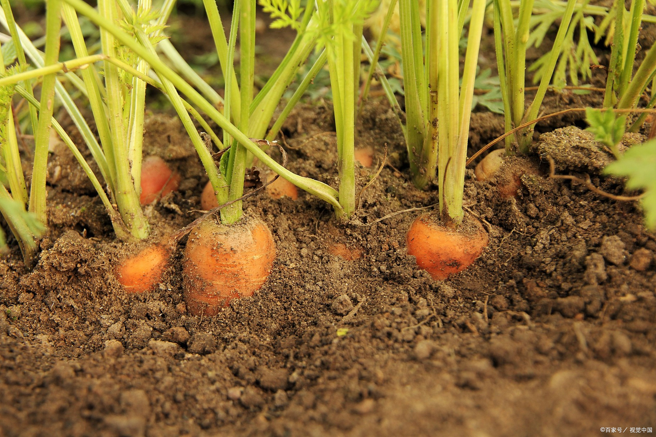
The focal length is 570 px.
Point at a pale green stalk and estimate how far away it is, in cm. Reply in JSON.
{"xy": [9, 126], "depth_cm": 24.8}
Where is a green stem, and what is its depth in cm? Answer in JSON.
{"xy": [380, 45], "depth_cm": 27.1}
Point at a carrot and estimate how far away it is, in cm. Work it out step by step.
Pixel: (225, 264)
Edges: (186, 302), (266, 224)
Span in pixels = √((266 - 186)² + (302 - 224)²) = 112 px
Real span ≈ 4.8 cm
Depth = focal length × real span / span in pixels = 570 × 4.8 / 112 = 24.4 cm
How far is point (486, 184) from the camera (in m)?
0.26
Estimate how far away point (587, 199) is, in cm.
24.1
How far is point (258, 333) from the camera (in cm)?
23.2
